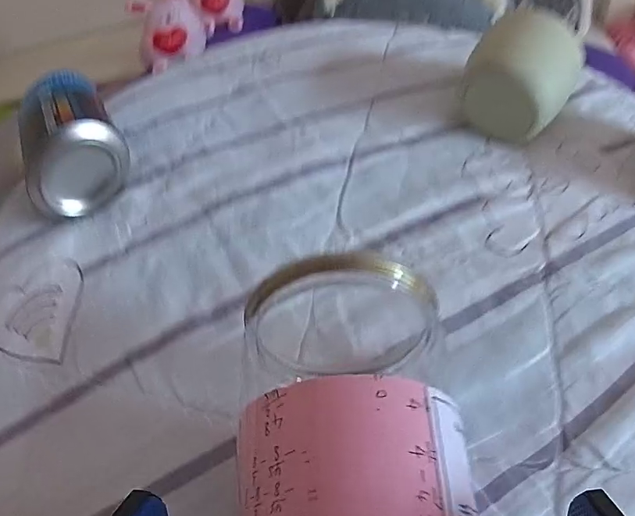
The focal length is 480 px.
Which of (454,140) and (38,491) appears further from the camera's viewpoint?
(454,140)

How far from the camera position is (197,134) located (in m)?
0.33

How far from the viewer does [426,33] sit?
0.45m

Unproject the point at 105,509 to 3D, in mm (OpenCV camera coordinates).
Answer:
(-85, 92, 154)

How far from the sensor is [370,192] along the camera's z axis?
0.27 meters

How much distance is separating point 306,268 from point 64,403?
0.13 meters

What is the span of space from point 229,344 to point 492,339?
0.11 metres

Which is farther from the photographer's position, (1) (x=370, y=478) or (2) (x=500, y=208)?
(2) (x=500, y=208)

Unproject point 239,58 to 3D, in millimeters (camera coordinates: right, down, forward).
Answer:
(-74, -187, 419)

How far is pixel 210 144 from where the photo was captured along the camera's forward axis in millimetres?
315

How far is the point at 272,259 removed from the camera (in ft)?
0.78

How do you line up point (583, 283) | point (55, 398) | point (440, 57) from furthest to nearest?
point (440, 57) → point (583, 283) → point (55, 398)

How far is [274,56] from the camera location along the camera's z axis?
41.4cm

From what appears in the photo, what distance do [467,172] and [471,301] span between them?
0.335 feet

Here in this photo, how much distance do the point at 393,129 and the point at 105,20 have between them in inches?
58.60

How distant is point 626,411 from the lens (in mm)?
164

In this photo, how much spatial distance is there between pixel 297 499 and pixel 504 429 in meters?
0.10

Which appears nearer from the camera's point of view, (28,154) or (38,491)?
(38,491)

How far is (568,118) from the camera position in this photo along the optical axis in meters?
0.33

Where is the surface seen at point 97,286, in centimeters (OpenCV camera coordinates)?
(-11.5, 1.0, 23.2)

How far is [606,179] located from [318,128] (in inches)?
7.70

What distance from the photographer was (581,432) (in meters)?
0.16

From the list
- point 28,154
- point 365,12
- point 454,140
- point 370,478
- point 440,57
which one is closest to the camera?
point 370,478
